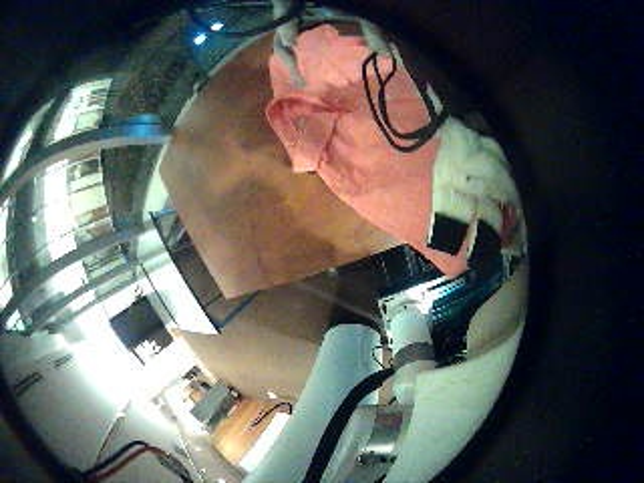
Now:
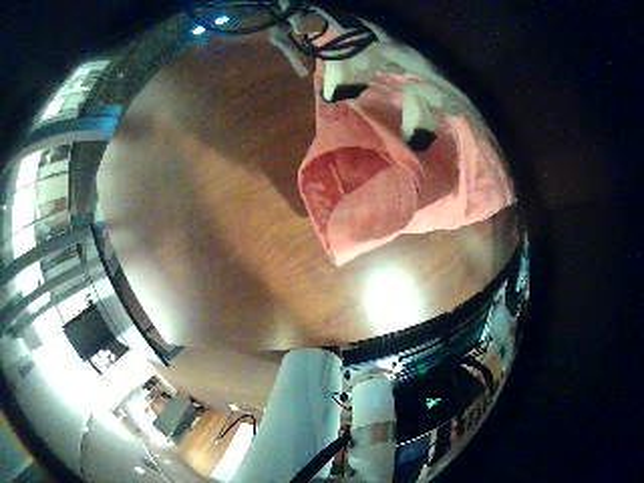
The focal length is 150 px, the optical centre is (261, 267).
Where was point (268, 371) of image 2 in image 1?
[307, 354]
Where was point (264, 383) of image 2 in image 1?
[303, 367]
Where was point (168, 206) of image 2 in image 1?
[241, 174]
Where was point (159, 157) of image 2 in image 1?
[232, 144]
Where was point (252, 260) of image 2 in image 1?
[303, 197]
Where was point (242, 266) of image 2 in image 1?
[296, 203]
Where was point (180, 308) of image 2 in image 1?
[246, 252]
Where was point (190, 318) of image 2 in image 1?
[254, 259]
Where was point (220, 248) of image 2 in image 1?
[281, 194]
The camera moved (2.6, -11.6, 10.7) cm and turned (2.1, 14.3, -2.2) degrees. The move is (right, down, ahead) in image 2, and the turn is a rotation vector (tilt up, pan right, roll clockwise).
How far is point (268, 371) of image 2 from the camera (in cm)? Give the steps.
In image 1: (307, 354)
Lens distortion: too large to triangulate
Estimated depth ≈ 157.3 cm
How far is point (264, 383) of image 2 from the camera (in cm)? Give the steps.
In image 1: (303, 367)
Lens distortion: too large to triangulate
Estimated depth ≈ 174.3 cm
